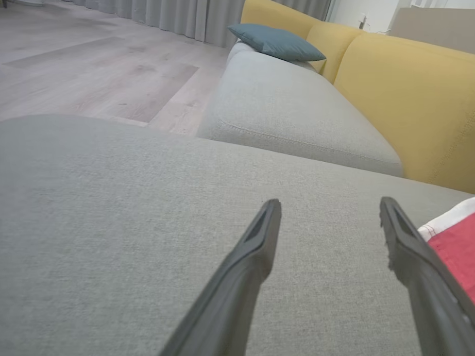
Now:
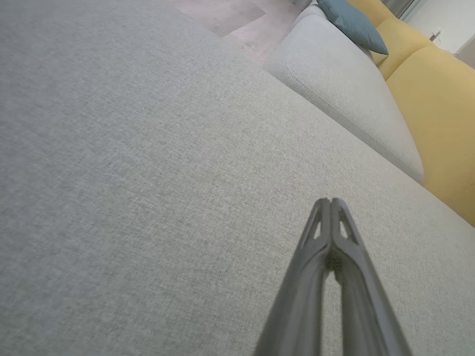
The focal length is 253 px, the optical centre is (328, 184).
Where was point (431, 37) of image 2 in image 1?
[360, 25]
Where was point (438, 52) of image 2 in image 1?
[370, 37]
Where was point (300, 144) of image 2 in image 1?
[234, 209]
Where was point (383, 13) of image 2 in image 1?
[307, 22]
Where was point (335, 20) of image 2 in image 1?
[262, 49]
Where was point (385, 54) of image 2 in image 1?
[323, 59]
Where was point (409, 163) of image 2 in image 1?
[381, 157]
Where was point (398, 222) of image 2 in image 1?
[378, 242]
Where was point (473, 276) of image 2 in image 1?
out of view
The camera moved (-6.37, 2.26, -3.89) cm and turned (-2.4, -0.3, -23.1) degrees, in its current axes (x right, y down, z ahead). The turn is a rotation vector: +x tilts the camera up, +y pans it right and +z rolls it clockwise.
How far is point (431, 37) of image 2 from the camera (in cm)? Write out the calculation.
In image 1: (360, 25)
Lens distortion: small
Corrected for the turn = (360, 25) rotated by (2.4, 0.3, 23.1) degrees = (426, 36)
Disparity in x = 426 − 431 = -5 px, too small to triangulate
Depth ≈ 214.1 cm
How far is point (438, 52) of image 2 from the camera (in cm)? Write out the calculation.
In image 1: (370, 37)
Lens distortion: small
Corrected for the turn = (370, 37) rotated by (2.4, 0.3, 23.1) degrees = (430, 52)
Disparity in x = 430 − 438 = -8 px, too small to triangulate
Depth ≈ 133.7 cm
